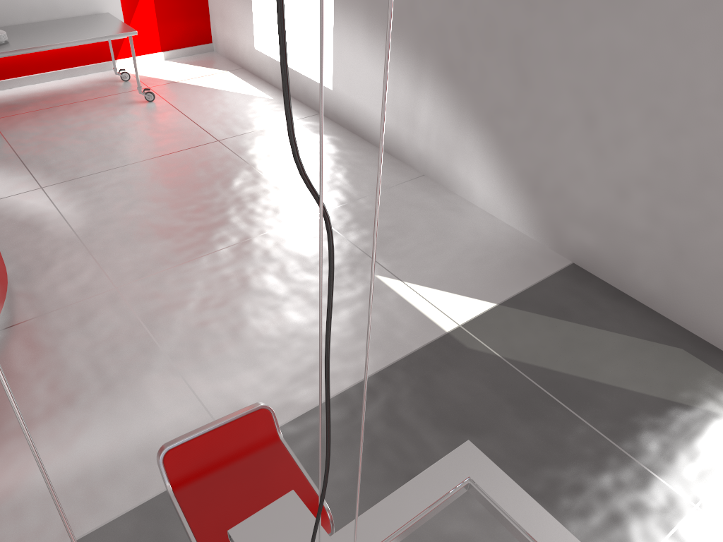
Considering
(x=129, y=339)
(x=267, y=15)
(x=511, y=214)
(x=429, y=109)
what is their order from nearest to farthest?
(x=129, y=339) → (x=511, y=214) → (x=429, y=109) → (x=267, y=15)

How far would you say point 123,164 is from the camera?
203 inches

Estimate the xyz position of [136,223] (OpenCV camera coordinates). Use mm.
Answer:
(-1601, -339, 4459)

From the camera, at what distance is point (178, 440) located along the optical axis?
1.97 metres

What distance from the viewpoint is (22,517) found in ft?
8.68

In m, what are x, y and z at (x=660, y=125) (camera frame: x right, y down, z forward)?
(1.66, -0.81, 3.48)

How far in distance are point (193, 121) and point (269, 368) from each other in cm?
331

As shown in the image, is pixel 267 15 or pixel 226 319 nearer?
pixel 226 319

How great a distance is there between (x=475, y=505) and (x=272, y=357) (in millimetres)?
1969

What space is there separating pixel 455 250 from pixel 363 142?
69.9 inches

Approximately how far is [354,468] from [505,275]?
5.97 feet

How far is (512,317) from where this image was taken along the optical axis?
3.81 m

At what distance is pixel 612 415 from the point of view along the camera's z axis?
10.6 feet

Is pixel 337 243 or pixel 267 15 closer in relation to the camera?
pixel 337 243

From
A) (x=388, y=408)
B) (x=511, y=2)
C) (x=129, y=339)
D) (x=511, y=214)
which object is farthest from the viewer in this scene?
(x=511, y=214)

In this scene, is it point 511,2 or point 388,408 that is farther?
point 511,2

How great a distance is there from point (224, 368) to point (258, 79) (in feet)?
14.2

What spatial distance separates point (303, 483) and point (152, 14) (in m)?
6.31

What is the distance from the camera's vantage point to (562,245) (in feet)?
14.2

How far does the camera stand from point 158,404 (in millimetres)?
3157

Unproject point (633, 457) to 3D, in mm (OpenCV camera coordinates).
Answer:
(1313, 901, 3020)

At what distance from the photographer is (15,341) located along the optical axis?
347cm

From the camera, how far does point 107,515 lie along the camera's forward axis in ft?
8.75
